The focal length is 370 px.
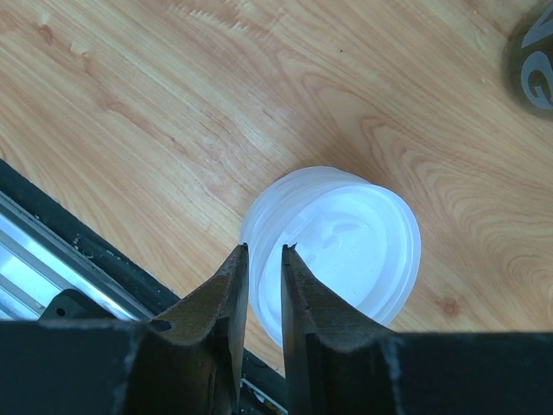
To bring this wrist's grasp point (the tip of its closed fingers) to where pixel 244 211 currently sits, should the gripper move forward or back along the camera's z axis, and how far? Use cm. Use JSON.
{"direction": "forward", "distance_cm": 8.9}

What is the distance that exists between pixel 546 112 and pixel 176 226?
21.5cm

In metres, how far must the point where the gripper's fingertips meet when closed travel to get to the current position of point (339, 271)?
0.059

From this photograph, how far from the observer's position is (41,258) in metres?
0.260

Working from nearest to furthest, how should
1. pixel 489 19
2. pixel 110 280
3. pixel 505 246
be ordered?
pixel 489 19
pixel 505 246
pixel 110 280

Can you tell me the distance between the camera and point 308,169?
21.7 cm

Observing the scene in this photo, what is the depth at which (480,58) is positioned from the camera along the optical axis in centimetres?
20.9

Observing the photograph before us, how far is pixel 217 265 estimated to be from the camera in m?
0.249

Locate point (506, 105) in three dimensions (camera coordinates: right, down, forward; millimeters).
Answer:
(130, -58, 214)

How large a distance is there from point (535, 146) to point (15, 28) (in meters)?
0.318

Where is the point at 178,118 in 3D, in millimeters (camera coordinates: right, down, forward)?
(-60, -55, 228)

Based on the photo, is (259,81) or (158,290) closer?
(259,81)

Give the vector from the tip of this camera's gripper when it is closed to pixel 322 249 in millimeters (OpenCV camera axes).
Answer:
(28, 2, 35)

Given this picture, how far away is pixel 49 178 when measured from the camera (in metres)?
0.243

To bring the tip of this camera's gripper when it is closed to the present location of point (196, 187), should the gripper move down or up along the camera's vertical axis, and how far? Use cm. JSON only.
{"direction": "up", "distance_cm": 3.2}

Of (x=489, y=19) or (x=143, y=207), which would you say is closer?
(x=489, y=19)

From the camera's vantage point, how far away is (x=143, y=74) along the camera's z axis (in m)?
0.224

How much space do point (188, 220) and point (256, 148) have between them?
65 millimetres

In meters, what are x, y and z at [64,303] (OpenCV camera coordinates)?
(-0.151, 0.068, 0.259)

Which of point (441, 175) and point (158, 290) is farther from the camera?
point (158, 290)

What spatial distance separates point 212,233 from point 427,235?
0.445ft

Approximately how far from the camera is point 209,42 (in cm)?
21.7

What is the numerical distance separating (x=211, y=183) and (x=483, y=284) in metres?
0.184

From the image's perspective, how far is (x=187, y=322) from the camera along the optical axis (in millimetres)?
76

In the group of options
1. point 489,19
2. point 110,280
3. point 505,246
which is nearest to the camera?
point 489,19

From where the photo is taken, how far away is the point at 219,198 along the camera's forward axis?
9.37 inches

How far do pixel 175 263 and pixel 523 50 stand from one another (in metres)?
0.228
